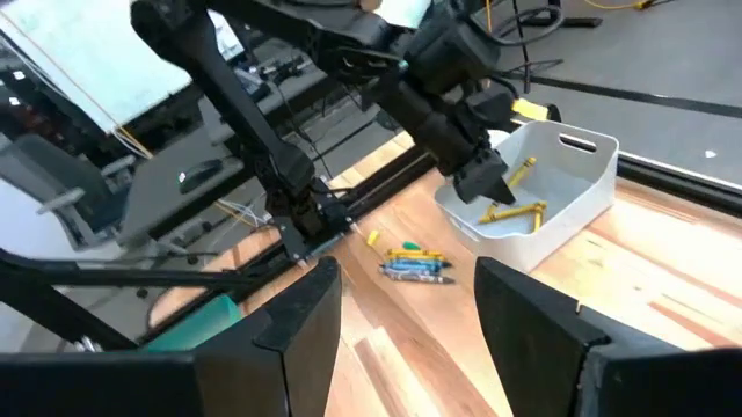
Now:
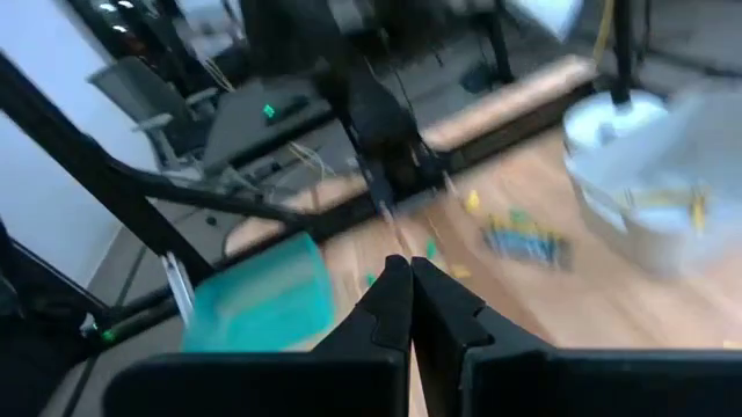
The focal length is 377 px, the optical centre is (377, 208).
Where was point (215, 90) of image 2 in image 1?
[131, 158]
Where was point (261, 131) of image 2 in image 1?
[178, 198]
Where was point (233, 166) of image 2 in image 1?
[154, 236]
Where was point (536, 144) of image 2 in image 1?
[425, 181]
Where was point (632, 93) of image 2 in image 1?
[488, 127]
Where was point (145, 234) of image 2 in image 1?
[56, 325]
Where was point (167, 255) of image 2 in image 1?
[83, 340]
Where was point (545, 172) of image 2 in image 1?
[430, 202]
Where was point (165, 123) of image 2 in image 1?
[76, 199]
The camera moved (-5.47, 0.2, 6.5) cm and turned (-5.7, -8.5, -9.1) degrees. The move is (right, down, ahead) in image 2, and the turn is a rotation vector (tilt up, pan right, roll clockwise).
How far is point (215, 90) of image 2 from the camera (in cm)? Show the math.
Match in image 1: (131, 158)
Lens distortion: small
With the camera's turn undone = (131, 158) rotated by (5.7, 8.5, 9.1) degrees = (213, 93)
Disparity in y = 93 - 90 = 3 px, too small to triangulate
Depth ~ 285.2 cm
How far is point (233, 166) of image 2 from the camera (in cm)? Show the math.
Match in image 1: (154, 236)
Lens distortion: small
With the camera's turn undone = (154, 236) rotated by (5.7, 8.5, 9.1) degrees = (225, 169)
Disparity in x = 225 - 233 = -8 px, too small to triangulate
Depth ~ 94.2 cm
